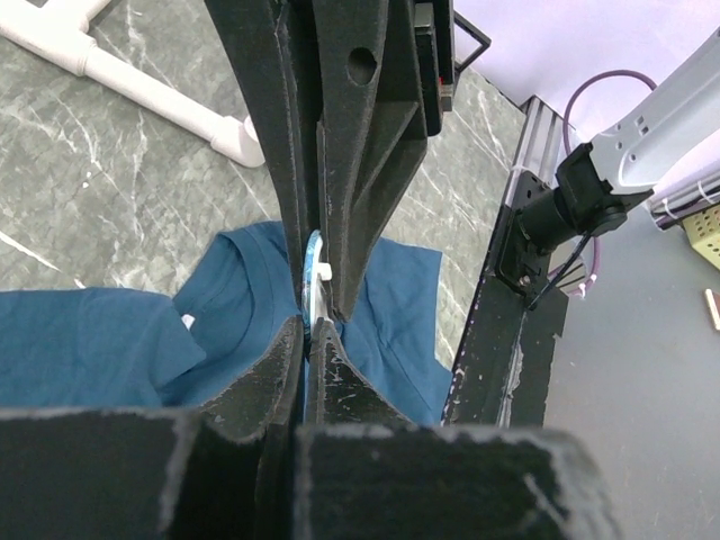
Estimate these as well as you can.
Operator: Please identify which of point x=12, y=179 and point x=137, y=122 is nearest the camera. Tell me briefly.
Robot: In the comparison between point x=12, y=179 and point x=137, y=122, the closer to the camera is point x=12, y=179.
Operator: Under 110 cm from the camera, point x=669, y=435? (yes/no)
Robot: yes
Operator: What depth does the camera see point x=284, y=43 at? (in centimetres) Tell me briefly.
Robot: Point x=284, y=43 is at a depth of 13.4 cm.
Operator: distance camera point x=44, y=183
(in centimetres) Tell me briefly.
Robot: Looking through the camera, point x=44, y=183 is about 35.3 cm away.
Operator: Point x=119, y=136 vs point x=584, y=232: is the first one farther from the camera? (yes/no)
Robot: no
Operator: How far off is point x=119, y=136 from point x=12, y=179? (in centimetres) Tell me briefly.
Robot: From point x=12, y=179 to point x=119, y=136 it is 9.1 cm.
